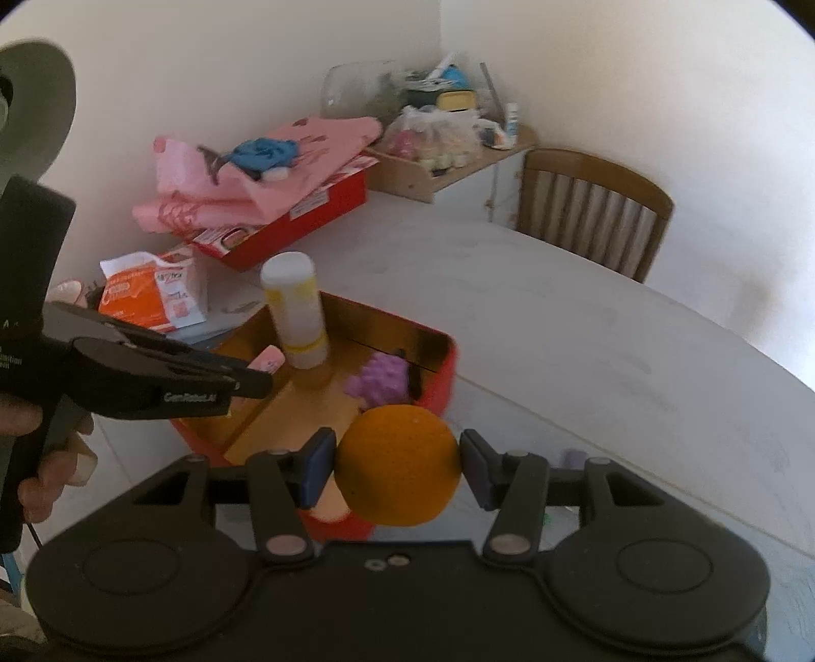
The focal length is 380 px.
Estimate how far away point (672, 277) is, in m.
0.940
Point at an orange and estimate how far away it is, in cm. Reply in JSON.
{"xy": [397, 465], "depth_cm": 12.0}
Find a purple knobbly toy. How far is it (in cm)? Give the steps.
Location: (380, 385)
Edges: (345, 382), (408, 379)
Apparent size = sqrt((408 - 345)^2 + (382 - 379)^2) = 63 px
True size ≈ 5.1 cm
Distance = focal length * true size / apparent size = 380 * 5.1 / 63 = 30.8 cm
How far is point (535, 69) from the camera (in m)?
0.828
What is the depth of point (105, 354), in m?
0.123
